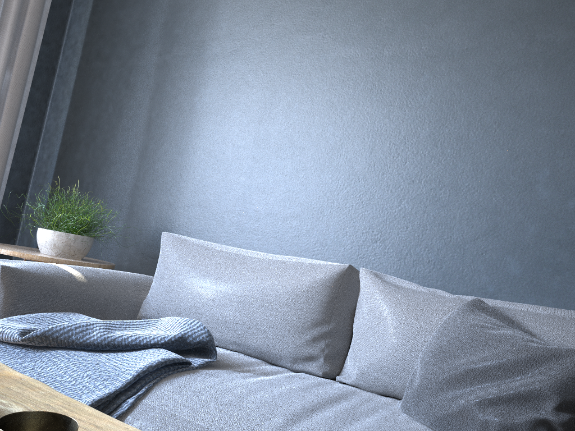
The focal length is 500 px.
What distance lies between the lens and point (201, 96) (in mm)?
2503

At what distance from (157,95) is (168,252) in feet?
3.52

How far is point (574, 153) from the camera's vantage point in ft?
5.48

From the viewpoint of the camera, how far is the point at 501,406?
103 cm

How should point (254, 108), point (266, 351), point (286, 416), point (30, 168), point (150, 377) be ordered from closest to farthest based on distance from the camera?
point (286, 416), point (150, 377), point (266, 351), point (254, 108), point (30, 168)

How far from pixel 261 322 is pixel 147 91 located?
1.61 meters

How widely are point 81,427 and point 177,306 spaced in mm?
1360

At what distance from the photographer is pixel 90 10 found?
3.05 m

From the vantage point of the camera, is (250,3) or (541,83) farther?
(250,3)

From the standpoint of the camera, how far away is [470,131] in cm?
185

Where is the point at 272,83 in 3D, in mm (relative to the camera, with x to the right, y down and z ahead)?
(-69, -650, 2309)

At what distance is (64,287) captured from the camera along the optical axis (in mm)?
1749

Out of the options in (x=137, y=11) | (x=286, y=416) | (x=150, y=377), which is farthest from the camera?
(x=137, y=11)

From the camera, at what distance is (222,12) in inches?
99.7

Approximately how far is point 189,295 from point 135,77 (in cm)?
150

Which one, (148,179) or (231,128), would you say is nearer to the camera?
(231,128)

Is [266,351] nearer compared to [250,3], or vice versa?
[266,351]

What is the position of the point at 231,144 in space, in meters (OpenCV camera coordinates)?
(-0.27, -0.37, 2.36)

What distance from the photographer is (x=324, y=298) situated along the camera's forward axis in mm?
1651

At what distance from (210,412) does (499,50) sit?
1603 mm

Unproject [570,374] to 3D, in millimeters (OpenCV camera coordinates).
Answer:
(550, 294, 969)

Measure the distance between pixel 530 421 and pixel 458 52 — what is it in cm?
142

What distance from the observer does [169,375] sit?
1.31 m
